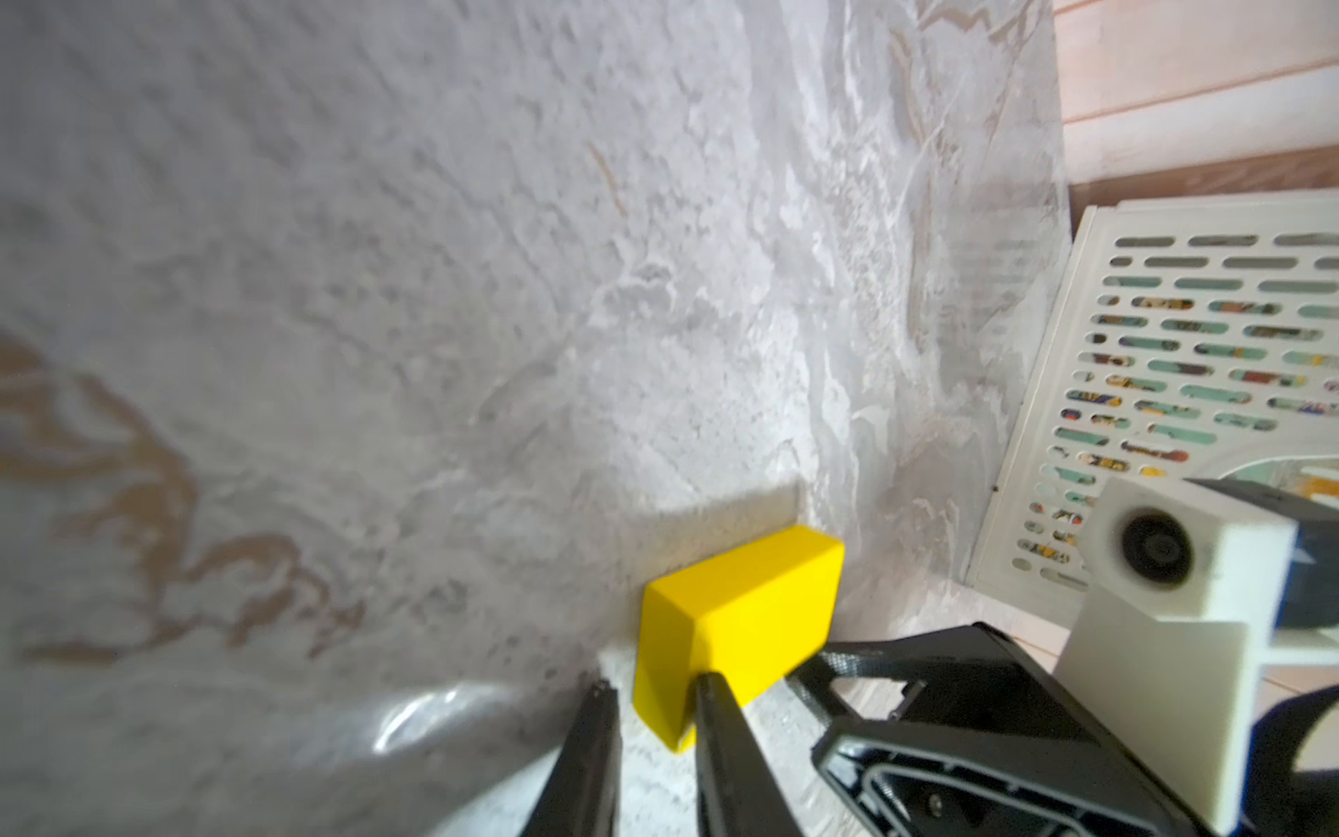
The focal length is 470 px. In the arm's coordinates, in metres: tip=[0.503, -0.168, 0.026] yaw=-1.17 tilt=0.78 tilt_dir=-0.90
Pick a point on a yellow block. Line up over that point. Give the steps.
Yellow block: at (736, 617)
Going straight down, the gripper lands at: (657, 693)
Offset right in the image ≈ 0.016 m
Offset up in the image ≈ 0.013 m
Image right, in the arm's axes = (cos(yaw), sin(yaw)) = (cos(-1.17), sin(-1.17)) = (0.390, -0.921)
Image up, in the arm's axes = (-sin(yaw), cos(yaw)) = (0.921, 0.390)
Move = offset right * image right + offset up * image up = 0.016 * (0.390, -0.921) + 0.013 * (0.921, 0.390) = (0.018, -0.010) m
Target = tip + move = (0.503, -0.168) + (0.018, -0.010) = (0.521, -0.178) m
Distance to move = sqrt(0.018^2 + (-0.010)^2) = 0.021 m
Lined up before moving (within 0.02 m)? 0.021 >= 0.02, so no
